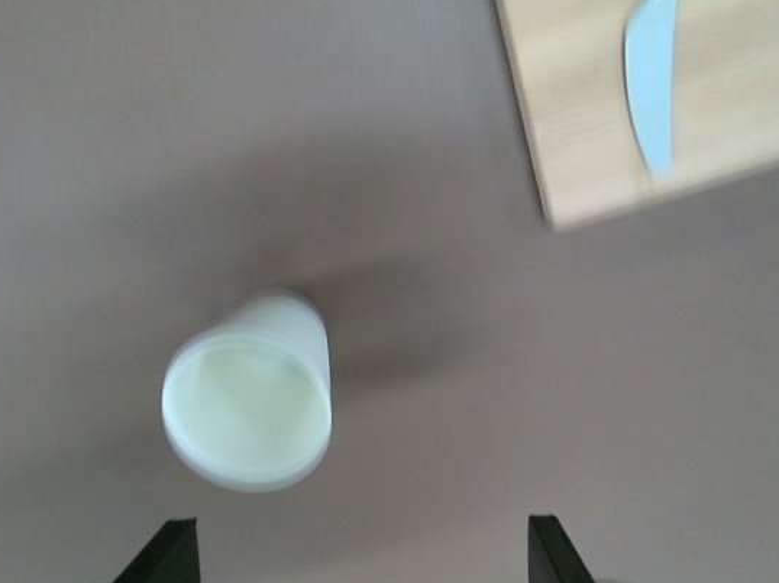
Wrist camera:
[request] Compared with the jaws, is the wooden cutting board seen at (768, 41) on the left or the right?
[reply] right
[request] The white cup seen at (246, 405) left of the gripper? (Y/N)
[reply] Y.
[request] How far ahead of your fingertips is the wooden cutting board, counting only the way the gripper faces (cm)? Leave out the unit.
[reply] 11.7
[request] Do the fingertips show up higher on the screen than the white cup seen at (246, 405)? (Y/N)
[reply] N.
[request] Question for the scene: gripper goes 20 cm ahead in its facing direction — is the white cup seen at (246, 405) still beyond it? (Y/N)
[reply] N.
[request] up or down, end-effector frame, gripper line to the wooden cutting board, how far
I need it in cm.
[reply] up by 17.9
